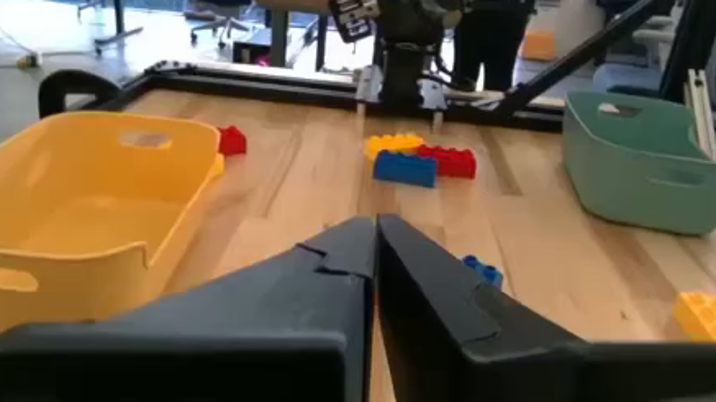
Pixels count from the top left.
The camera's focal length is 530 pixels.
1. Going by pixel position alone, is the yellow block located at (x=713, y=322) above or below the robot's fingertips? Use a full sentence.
In the photo, the yellow block located at (x=713, y=322) is below the robot's fingertips.
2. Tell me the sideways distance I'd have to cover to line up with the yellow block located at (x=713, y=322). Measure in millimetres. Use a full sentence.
I need to move sideways to line up with the yellow block located at (x=713, y=322), and the move is 247 millimetres right.
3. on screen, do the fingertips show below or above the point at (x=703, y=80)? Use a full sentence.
In the frame, the fingertips are below the point at (x=703, y=80).
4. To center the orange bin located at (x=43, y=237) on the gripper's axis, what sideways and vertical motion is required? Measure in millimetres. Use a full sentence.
Aligning the claw with the orange bin located at (x=43, y=237) in the gripper frame takes 225 millimetres left and 147 millimetres down.
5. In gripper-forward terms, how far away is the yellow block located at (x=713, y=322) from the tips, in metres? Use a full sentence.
The forward distance from the fingertips along the approach axis to the yellow block located at (x=713, y=322) is 0.191 metres.
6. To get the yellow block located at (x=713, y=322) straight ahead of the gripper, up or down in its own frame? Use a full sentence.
To aim directly at the yellow block located at (x=713, y=322), the end effector must shift, in its own frame, down.
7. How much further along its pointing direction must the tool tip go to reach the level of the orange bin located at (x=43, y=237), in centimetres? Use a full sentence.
The remaining forward travel before the fingers are even with the orange bin located at (x=43, y=237) is 25.8 centimetres.
